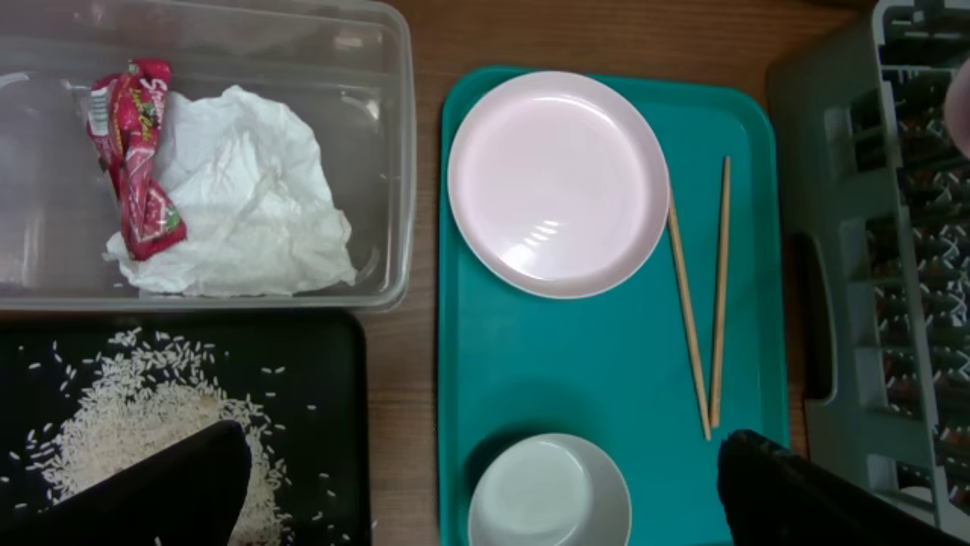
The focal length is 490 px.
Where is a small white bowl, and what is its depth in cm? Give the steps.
Position in the image: (550, 499)
Endpoints: (476, 489), (626, 489)
Apparent size = 626 − 476 = 150 px
Physical size ≈ 11.4 cm
Distance from the camera = focal length × physical size / apparent size = 490 × 11.4 / 150 = 37.2 cm
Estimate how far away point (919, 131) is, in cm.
36.7
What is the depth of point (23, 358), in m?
0.334
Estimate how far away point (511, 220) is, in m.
0.403
